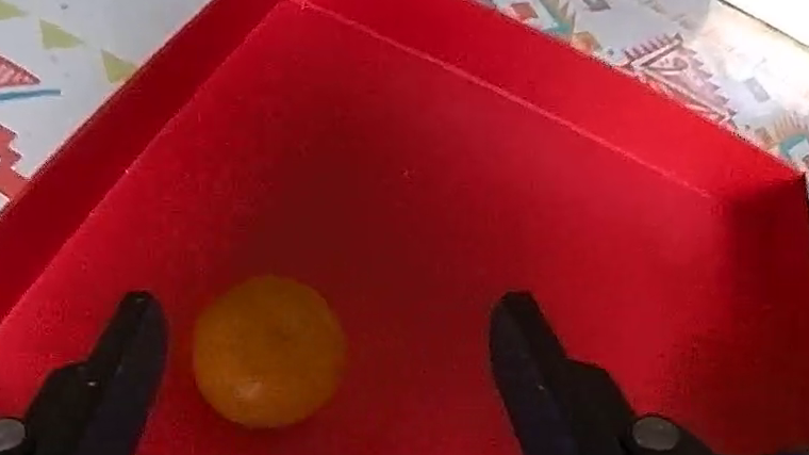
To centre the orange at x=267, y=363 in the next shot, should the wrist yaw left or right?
Left.
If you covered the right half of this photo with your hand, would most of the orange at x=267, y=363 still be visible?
Yes.
